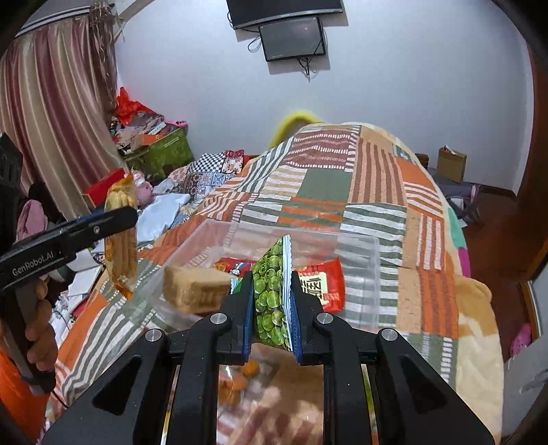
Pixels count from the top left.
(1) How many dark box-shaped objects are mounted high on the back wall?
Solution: two
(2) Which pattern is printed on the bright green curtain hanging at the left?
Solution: The curtain at the left is not bright green; it is brownish with stripes.
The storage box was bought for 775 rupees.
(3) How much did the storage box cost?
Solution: 775 rupees
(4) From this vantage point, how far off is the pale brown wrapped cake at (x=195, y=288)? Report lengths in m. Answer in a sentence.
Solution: The image puts the pale brown wrapped cake at (x=195, y=288) at a depth of 0.190 m.
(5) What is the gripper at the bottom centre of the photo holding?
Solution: a green pea packet
